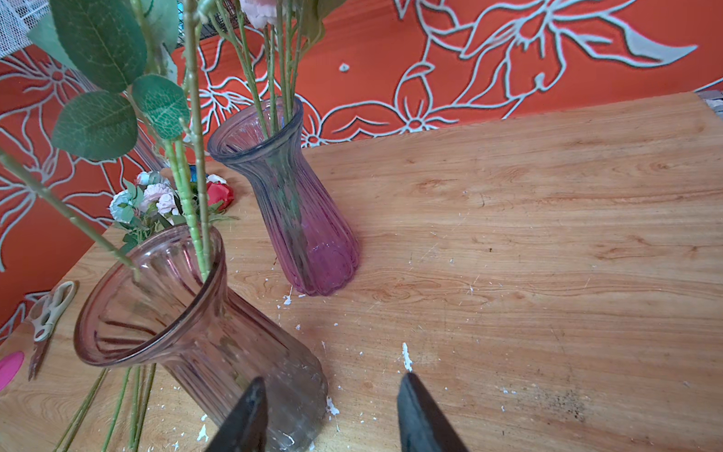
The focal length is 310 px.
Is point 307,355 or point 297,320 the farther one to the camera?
point 297,320

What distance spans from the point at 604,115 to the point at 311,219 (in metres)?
0.488

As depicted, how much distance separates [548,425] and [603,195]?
277 mm

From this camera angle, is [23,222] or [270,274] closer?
[270,274]

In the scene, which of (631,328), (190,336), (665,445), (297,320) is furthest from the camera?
(297,320)

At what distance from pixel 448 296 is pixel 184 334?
28.7 centimetres

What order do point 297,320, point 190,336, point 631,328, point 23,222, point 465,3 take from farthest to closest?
point 23,222 > point 465,3 > point 297,320 > point 631,328 > point 190,336

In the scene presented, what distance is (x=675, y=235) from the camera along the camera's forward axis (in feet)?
1.167

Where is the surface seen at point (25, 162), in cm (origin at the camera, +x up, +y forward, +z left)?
(12.5, 58.5, 71.0)

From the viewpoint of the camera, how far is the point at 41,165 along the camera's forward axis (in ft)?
2.003

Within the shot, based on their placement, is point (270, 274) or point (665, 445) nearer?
point (665, 445)

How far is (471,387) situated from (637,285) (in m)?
0.192

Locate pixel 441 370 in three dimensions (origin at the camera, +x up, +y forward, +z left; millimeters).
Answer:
(-134, 321, -78)

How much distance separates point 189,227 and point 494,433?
29.2 centimetres

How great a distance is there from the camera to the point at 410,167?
549 millimetres

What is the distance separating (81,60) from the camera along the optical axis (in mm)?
133

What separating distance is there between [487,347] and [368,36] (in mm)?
508

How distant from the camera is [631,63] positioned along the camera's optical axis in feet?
1.665

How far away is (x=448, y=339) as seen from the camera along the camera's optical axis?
339 millimetres

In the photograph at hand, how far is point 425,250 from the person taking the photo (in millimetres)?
423

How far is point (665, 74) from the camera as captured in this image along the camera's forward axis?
20.08 inches

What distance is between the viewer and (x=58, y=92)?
0.641 metres

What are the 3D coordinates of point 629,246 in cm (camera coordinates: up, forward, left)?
(-2.1, 35.9, -28.6)
